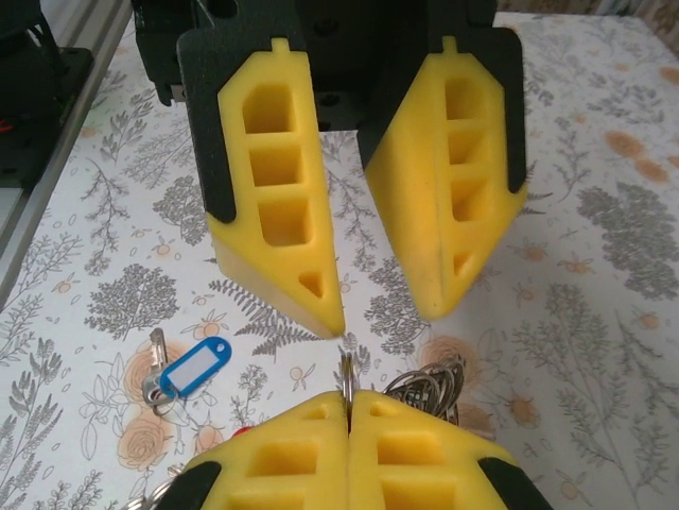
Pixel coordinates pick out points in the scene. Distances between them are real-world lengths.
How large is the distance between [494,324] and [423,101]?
0.787 ft

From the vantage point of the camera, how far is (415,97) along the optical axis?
105mm

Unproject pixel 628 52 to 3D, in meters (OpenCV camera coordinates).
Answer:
(0.379, -0.267, 0.542)

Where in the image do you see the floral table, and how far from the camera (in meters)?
[594, 319], 0.311 meters

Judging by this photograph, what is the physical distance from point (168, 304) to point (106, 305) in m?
0.043

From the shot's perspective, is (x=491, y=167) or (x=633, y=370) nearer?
(x=491, y=167)

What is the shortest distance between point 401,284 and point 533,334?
0.334 feet

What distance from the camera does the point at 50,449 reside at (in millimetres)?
238

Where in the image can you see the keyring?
(429, 383)

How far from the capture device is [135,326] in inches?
11.19

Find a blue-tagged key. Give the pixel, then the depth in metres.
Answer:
(189,373), 0.265 metres

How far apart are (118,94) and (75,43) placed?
118 mm

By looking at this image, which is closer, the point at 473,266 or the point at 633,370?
the point at 473,266

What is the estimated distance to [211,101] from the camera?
0.082 meters

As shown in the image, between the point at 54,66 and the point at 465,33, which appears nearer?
the point at 465,33

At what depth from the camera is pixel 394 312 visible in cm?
30.4

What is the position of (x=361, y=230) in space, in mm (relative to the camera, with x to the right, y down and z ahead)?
(15, -20, 344)

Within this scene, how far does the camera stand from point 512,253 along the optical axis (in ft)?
1.121

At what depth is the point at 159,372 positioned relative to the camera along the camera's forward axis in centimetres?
26.5

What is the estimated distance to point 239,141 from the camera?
84mm
